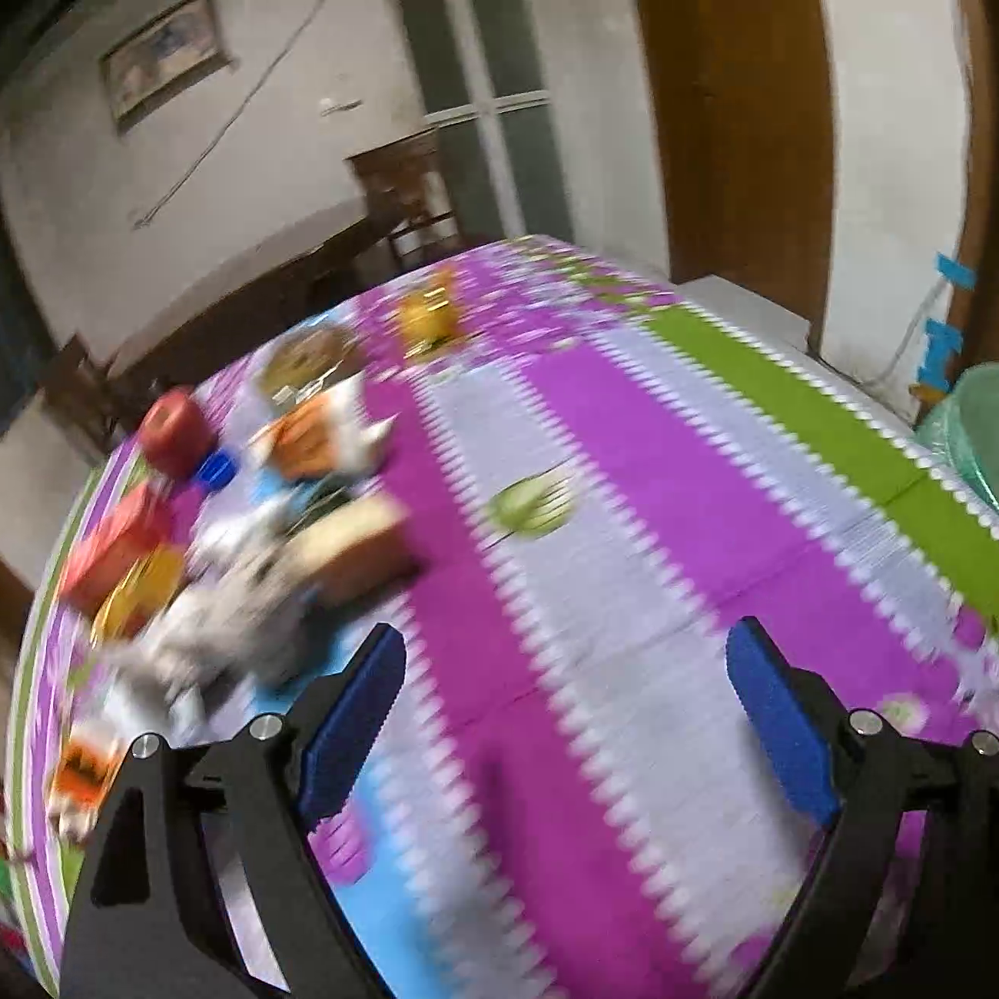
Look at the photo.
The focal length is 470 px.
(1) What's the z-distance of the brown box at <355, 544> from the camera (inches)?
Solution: 7.0 in
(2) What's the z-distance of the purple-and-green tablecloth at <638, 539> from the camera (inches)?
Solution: 7.4 in
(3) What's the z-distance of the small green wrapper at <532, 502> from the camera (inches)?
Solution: 8.4 in
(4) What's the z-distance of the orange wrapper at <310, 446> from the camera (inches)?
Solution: 9.5 in
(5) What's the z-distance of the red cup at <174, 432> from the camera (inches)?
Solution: 11.2 in
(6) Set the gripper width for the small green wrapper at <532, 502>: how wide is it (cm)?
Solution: 4.0 cm
